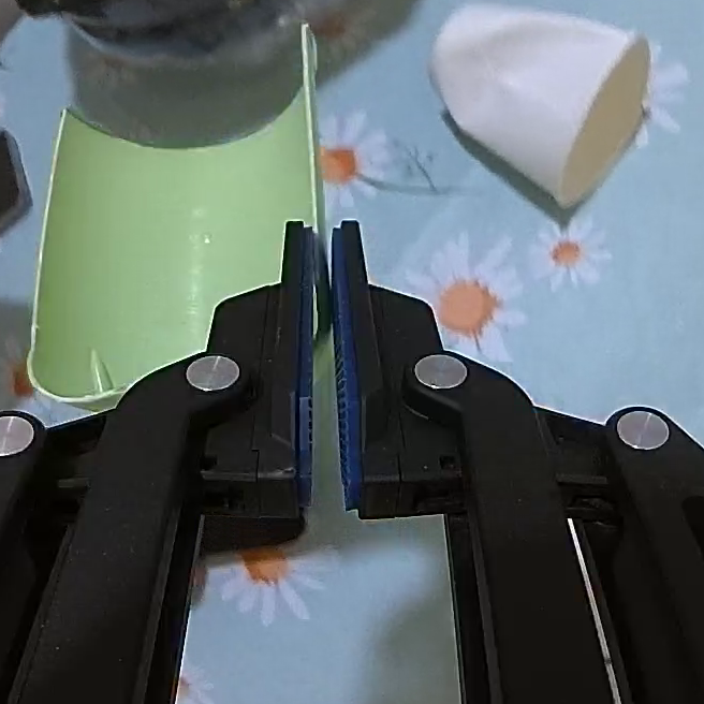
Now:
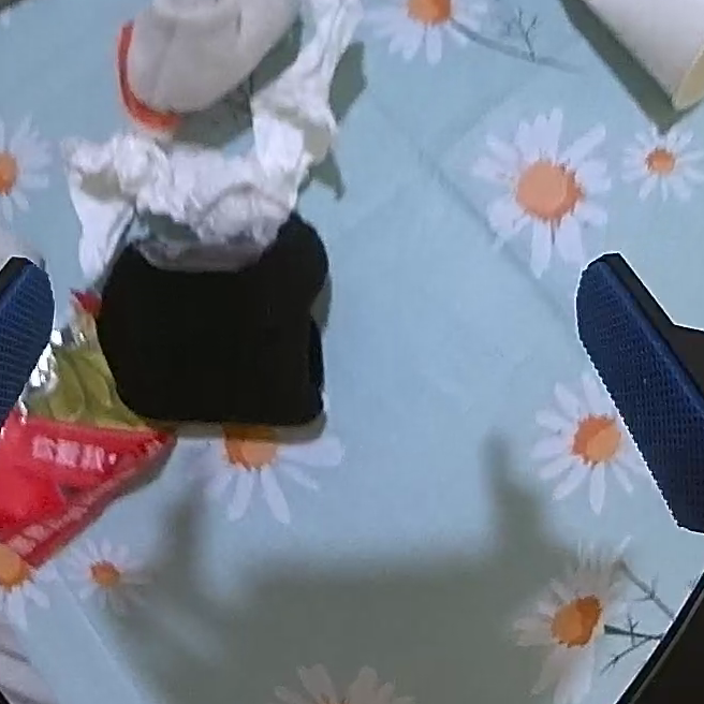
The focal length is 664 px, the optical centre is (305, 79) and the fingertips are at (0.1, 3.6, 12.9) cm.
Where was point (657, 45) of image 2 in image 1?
[531, 157]
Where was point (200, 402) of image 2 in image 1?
[204, 539]
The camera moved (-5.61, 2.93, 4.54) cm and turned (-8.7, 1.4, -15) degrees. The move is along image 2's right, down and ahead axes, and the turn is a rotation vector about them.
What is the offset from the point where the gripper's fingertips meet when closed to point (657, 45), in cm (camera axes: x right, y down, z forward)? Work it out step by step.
Same point in image 1: (531, 157)
Lens distortion: too large to triangulate
Depth ≈ 24.0 cm
Right of the camera ≈ 14.2 cm
Down from the camera ≈ -1.4 cm
Offset = (right, down, depth) − fingertips = (14.2, -1.4, 24.0) − (0.1, 3.6, 12.9) = (14.1, -5.0, 11.1) cm
Would closing now pinch that exact spot? no
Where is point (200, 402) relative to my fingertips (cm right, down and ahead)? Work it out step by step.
Same point in image 1: (204, 539)
Lens distortion: too large to triangulate
Depth ≈ 20.5 cm
Right of the camera ≈ -3.6 cm
Down from the camera ≈ 11.0 cm
Offset = (right, down, depth) − fingertips = (-3.6, 11.0, 20.5) − (0.1, 3.6, 12.9) = (-3.7, 7.4, 7.6) cm
Would closing now pinch that exact spot? no
